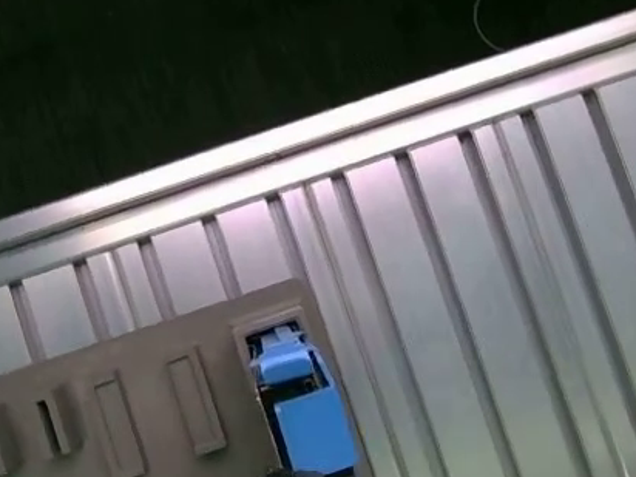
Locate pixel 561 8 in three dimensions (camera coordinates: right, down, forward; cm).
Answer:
(46.6, -44.4, 121.9)

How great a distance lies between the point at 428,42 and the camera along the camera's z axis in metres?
1.188

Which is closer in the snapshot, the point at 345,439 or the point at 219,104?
the point at 345,439

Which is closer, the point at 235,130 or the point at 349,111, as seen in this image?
the point at 349,111

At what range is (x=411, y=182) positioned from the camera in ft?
1.210

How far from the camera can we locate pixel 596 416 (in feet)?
1.216

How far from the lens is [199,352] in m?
0.340

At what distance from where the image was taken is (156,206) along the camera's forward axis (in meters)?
0.353

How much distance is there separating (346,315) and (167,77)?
90.6 cm

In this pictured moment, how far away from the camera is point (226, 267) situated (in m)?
0.354

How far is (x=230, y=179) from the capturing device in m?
0.356

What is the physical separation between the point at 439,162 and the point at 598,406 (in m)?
0.169

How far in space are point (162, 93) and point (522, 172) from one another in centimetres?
89.8

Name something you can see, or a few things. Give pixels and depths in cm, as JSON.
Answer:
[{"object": "fixture", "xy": [118, 476], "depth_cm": 32.3}]

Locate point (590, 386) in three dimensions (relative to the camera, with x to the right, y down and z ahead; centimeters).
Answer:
(15.7, 8.6, 37.1)

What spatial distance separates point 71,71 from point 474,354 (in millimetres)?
1017

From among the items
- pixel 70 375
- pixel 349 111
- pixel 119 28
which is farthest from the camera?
pixel 119 28

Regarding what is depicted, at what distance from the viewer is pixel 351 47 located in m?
1.173
